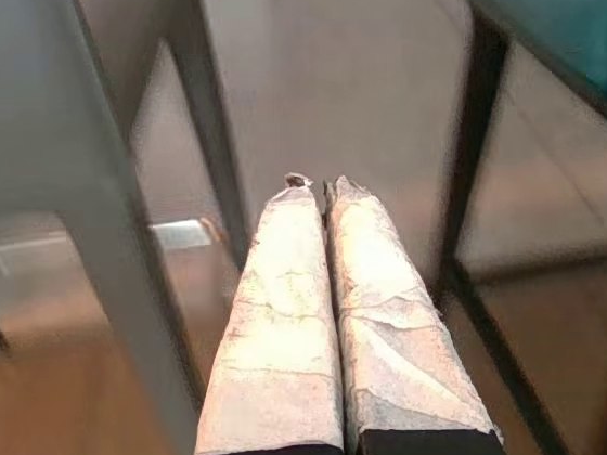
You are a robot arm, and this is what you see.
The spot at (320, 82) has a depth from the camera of 1509 millimetres.
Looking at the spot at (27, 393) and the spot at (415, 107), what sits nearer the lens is the spot at (27, 393).
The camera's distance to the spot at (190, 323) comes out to 1026 millimetres.
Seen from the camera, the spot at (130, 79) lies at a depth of 412 millimetres.
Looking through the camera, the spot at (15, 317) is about 1065 millimetres away.
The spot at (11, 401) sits 941 millimetres from the camera.
